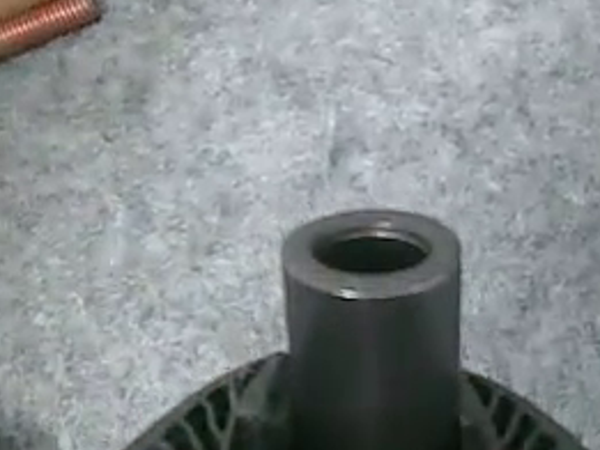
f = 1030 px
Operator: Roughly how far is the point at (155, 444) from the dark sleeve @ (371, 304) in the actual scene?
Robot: 2.7 centimeters
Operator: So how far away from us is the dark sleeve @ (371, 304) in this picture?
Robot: 10.6 centimeters
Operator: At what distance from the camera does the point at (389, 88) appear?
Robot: 25.7 centimeters
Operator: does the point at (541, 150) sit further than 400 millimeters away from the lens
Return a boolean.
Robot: false
